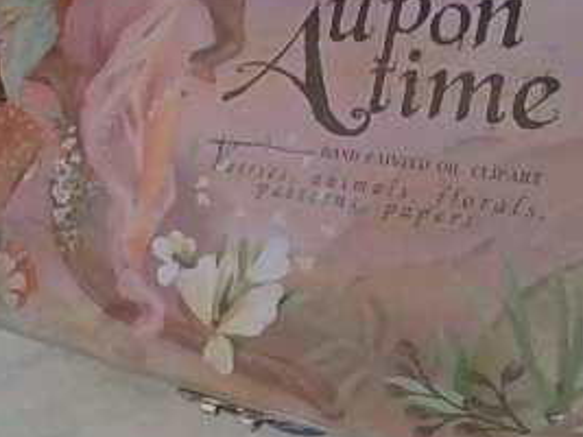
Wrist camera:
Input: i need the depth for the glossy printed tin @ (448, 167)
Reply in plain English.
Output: About 181 mm from the camera.
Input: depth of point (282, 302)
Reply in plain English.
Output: Point (282, 302) sits about 190 mm away.
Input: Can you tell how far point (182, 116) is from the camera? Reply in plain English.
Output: Looks like 208 mm.
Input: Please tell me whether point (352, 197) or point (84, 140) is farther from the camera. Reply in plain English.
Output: Point (84, 140) is the more distant one.
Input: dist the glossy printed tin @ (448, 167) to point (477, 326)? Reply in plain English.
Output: Best guess: 33 mm.
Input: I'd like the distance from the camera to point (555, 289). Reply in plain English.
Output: It's 169 mm away.
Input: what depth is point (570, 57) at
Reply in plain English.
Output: Roughly 175 mm.
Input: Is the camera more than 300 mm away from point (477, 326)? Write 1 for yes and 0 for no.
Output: 0
